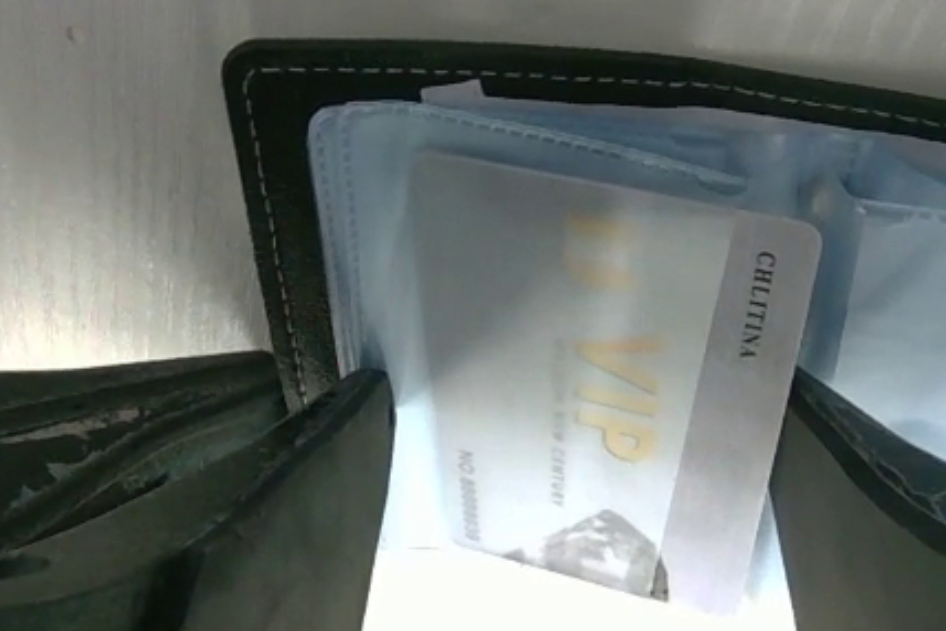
Operator: How far apart are the jaw tips and the whitish-grey credit card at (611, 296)? No need to be exact.
Robot: about 22 millimeters
